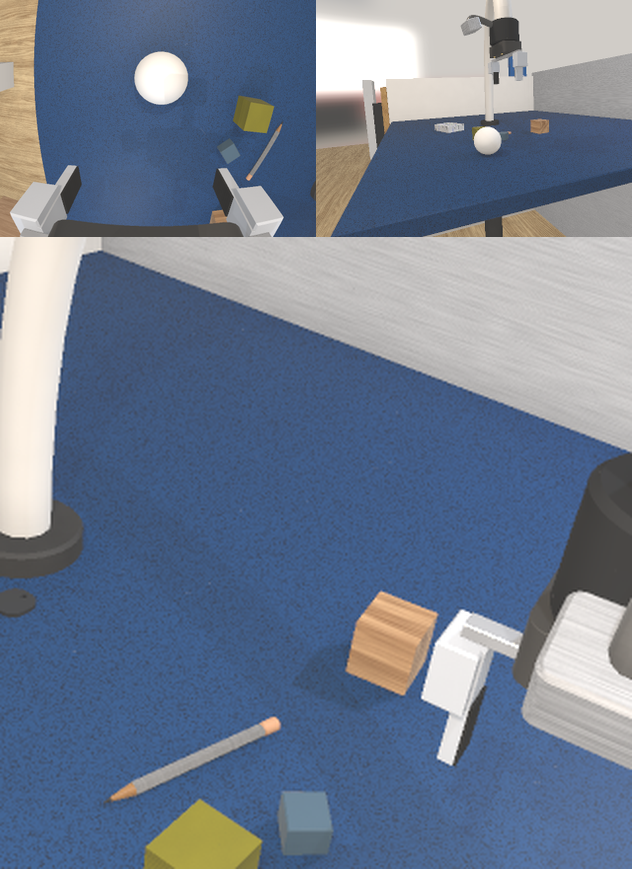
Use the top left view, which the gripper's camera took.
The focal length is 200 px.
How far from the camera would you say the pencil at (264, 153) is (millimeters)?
Looks like 313 millimeters.

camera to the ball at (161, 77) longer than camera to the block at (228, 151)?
no

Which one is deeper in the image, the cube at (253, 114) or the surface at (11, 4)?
The surface at (11, 4) is the farther one.

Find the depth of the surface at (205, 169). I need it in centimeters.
It's roughly 32.7 centimeters from the lens.

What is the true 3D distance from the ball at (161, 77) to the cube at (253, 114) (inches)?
Approximately 5.6 inches.

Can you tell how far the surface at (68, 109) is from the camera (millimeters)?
Close to 285 millimeters.

